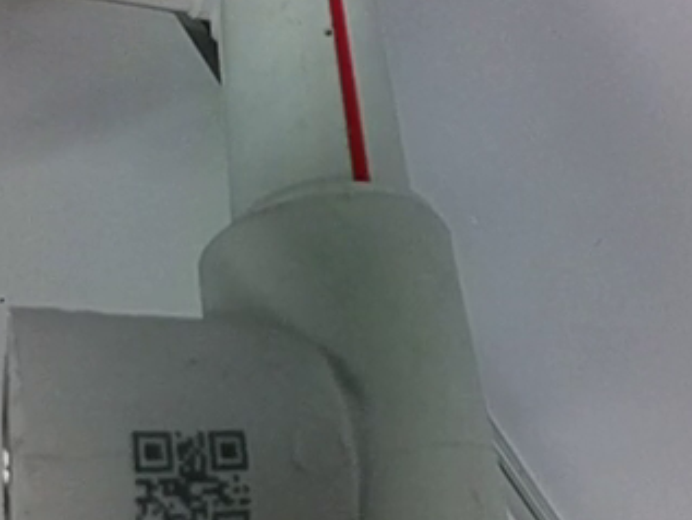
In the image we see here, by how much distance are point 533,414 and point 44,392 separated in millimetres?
553

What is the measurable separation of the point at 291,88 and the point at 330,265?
0.090 ft

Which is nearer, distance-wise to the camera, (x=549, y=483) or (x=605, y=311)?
(x=605, y=311)

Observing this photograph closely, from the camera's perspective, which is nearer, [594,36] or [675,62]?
[675,62]

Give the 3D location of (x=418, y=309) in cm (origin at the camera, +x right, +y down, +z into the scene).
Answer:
(0.8, 0.5, 7.8)

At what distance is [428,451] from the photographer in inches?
2.83

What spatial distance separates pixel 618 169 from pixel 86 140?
365 millimetres

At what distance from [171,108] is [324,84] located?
0.498 metres

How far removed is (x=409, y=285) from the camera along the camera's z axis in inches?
3.12

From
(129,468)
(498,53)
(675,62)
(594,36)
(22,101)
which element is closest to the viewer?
(129,468)

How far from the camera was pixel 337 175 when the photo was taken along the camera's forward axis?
0.289 ft

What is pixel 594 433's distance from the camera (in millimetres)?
536

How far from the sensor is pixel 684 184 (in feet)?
1.346

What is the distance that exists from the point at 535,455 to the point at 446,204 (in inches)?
8.69

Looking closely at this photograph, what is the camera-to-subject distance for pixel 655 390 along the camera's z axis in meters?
0.479

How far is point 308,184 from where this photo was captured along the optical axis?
8.7cm

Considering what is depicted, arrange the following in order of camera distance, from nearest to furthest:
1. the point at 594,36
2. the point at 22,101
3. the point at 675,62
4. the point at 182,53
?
the point at 675,62, the point at 594,36, the point at 22,101, the point at 182,53

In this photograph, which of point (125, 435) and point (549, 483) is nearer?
point (125, 435)

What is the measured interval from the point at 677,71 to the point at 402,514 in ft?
1.270

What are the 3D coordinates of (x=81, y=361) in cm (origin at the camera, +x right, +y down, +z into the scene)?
(-2.4, 0.9, 6.4)

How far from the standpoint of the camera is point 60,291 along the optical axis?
1.529 ft

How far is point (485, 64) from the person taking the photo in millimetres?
481

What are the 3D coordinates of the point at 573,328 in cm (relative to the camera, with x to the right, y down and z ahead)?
(16.0, 4.9, 51.4)
